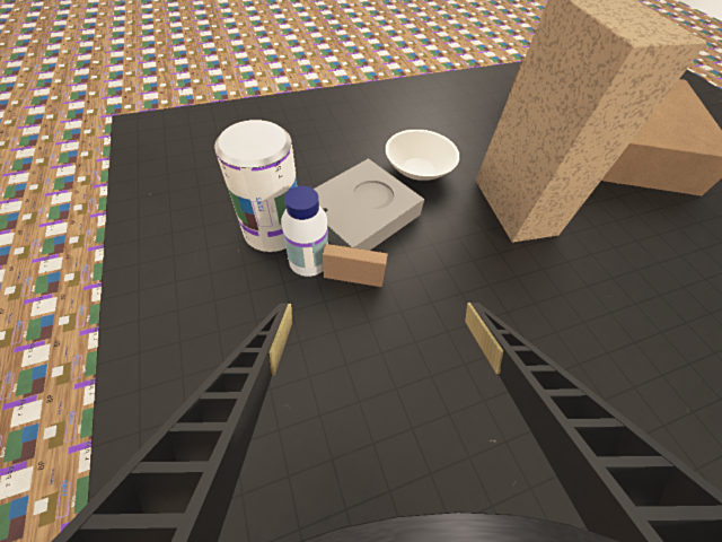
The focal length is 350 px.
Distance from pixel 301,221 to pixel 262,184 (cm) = 4.7
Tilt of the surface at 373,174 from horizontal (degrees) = 1
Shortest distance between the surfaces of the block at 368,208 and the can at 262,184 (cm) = 0.6
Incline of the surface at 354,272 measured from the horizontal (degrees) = 90
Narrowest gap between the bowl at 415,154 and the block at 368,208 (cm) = 1.4
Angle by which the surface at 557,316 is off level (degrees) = 0
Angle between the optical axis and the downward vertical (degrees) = 35
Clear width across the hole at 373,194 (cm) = 4.8
